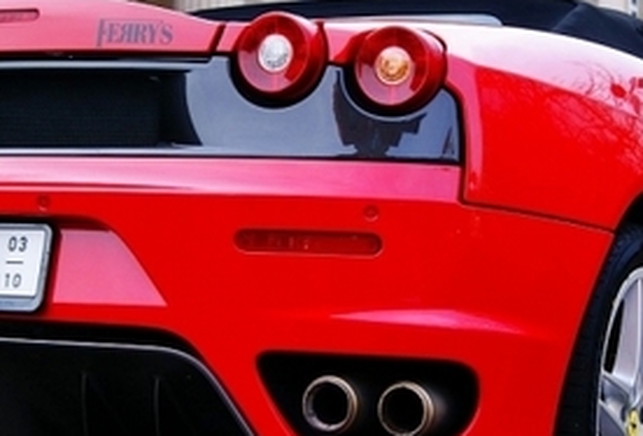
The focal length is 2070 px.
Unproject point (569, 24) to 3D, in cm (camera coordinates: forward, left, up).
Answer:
(408, -49, 38)

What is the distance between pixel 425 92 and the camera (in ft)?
10.3

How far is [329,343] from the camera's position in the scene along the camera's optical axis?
10.2ft

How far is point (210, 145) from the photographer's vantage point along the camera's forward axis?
10.5 feet

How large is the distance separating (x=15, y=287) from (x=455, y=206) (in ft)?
2.32

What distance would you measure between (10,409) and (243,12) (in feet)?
4.49

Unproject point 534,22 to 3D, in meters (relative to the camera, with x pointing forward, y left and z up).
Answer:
(4.14, -0.42, 0.39)

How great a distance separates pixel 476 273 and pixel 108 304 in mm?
563

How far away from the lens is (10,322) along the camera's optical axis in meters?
3.25

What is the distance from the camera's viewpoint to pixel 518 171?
10.5 feet

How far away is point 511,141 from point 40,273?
761 millimetres

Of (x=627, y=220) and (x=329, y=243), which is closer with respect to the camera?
(x=329, y=243)

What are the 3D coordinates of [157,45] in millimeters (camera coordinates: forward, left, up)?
(3293, 262, 275)

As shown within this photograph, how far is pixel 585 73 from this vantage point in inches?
138

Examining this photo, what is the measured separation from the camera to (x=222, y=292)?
3.12 metres

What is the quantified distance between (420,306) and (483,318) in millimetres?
111

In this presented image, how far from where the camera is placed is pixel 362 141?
3143 millimetres

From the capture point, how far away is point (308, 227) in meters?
3.09

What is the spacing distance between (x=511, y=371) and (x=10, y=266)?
2.62ft
